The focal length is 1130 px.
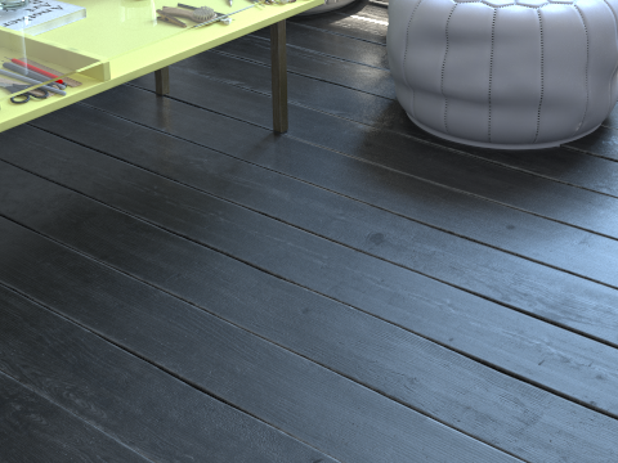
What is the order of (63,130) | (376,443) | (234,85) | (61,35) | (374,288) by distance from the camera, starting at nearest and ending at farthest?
(376,443), (374,288), (63,130), (234,85), (61,35)

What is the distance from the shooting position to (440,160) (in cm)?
271

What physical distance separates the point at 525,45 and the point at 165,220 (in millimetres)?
911

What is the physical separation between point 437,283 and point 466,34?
686 mm

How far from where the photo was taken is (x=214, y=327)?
2.12 meters

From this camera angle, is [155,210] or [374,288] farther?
[155,210]

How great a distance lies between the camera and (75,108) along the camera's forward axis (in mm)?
3023

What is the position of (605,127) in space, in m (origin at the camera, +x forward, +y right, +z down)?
(2.85, 0.74, -0.26)

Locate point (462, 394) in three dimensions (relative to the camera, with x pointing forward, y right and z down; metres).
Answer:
(1.94, 0.25, 0.26)

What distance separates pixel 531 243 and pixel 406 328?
403 millimetres

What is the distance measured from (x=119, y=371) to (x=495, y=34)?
3.86 feet

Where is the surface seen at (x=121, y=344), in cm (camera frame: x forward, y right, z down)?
(207, -33, 19)

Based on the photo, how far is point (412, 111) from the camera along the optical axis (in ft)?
9.32

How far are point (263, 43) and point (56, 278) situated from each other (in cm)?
140

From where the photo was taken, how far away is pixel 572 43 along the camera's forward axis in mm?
2599

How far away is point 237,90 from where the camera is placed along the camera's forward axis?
3.12 meters

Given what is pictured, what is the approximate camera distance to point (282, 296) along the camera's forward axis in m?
2.20

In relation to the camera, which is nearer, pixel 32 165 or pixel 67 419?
pixel 67 419

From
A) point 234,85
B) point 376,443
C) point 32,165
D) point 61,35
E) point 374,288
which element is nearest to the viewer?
point 376,443

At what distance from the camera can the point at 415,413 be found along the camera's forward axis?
1.90 metres

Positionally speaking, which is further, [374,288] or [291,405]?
[374,288]

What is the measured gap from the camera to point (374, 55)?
132 inches

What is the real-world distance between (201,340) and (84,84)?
0.55 meters
